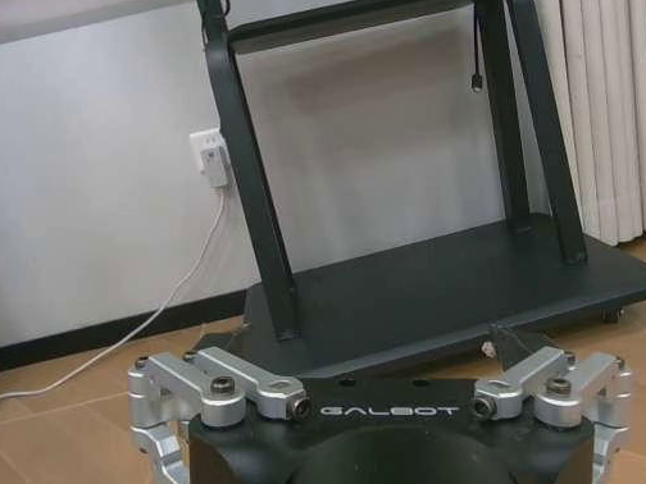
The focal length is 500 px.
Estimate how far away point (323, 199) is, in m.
1.14
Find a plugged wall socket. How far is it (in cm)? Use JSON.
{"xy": [209, 149], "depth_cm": 106.9}
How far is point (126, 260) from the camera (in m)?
1.14
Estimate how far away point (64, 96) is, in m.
1.03
